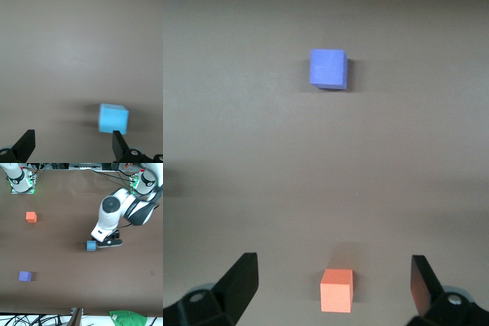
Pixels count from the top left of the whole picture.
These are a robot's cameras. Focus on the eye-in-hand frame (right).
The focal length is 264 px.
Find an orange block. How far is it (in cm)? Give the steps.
Pixel: (337, 290)
Edge pixels: (320, 290), (353, 290)
Size in the image = 353 − 320 = 33 px
Physical size ≈ 6.8 cm
Depth = focal length × physical size ÷ size in the image = 264 × 6.8 ÷ 33 = 54.4 cm
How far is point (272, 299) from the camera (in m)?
0.610
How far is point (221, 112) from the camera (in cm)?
55.2
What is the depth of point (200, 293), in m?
0.111
